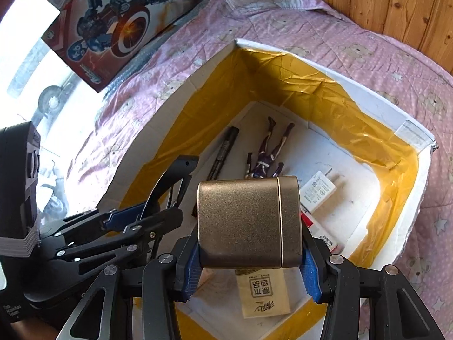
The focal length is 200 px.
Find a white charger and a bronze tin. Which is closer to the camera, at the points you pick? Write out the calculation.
White charger: pixel (317, 190), depth ≈ 21.2 cm
Bronze tin: pixel (245, 223), depth ≈ 9.2 cm
Depths: 9.2 < 21.2
Closer: bronze tin
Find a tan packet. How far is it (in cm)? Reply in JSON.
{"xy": [264, 293], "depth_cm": 18.4}
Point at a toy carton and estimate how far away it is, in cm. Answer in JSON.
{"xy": [109, 29], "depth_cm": 34.4}
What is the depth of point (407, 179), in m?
0.139
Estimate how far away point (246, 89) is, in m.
0.254
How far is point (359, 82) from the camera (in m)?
0.269
